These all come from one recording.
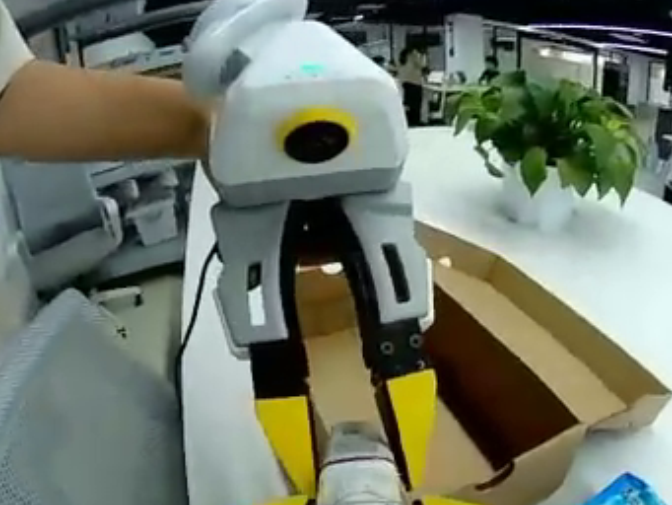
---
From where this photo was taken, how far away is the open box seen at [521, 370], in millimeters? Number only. 278
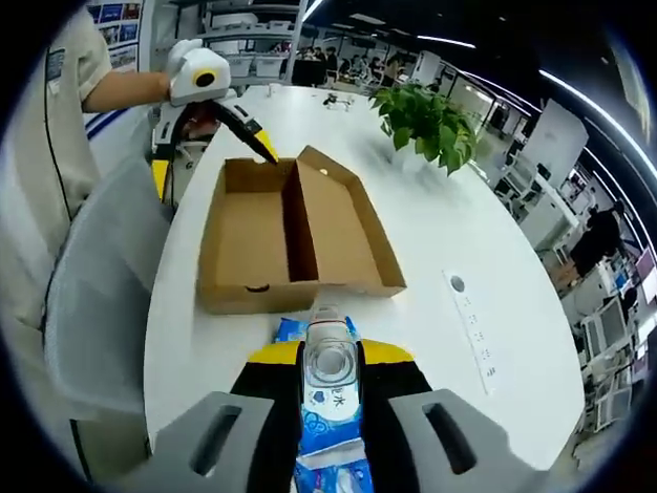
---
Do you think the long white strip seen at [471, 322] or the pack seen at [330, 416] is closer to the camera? pack
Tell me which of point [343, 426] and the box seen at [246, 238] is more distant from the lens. box seen at [246, 238]
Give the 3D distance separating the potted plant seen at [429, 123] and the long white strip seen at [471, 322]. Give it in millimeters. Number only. 528
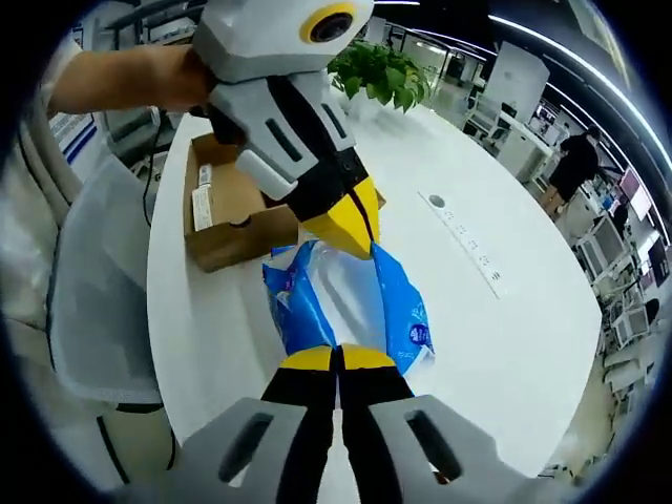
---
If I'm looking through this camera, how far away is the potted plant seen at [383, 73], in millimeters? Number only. 503
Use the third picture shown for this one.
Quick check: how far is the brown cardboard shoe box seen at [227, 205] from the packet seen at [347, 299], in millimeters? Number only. 333
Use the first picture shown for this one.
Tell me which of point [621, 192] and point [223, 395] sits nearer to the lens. point [223, 395]
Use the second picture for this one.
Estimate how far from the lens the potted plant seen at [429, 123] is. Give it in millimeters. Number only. 511
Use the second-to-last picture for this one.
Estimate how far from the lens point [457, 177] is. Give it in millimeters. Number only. 788
